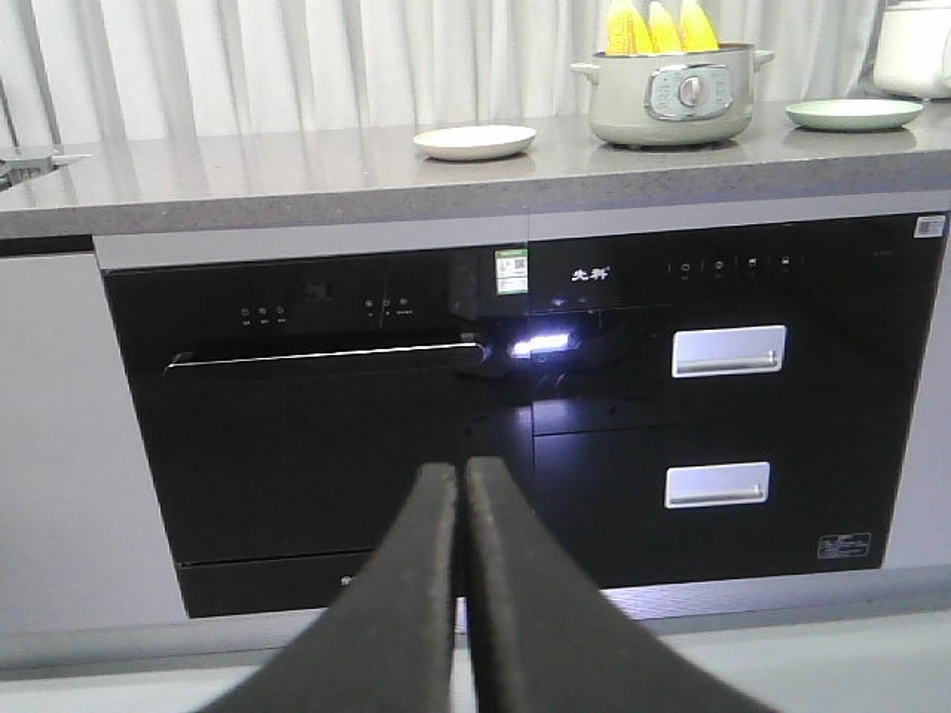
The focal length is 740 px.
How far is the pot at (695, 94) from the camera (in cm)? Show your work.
Physical size ≈ 22.9 cm
Endpoints: (591, 102), (753, 90)
Size in pixels = sqrt((753 - 591)^2 + (102 - 90)^2) = 162 px
Distance = focal length * physical size / size in pixels = 740 * 22.9 / 162 = 104.6 cm
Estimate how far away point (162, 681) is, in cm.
126.5
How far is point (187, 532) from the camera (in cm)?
116.8
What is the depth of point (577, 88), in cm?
154.5
